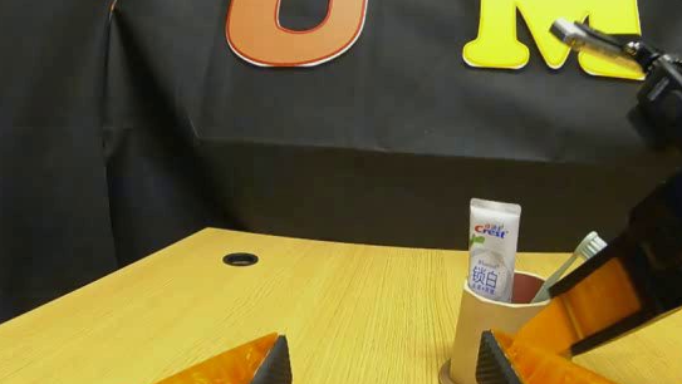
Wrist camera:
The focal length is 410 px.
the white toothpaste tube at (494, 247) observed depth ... 25.3 cm
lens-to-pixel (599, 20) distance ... 52.9 cm
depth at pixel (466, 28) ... 59.5 cm
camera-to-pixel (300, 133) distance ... 66.4 cm
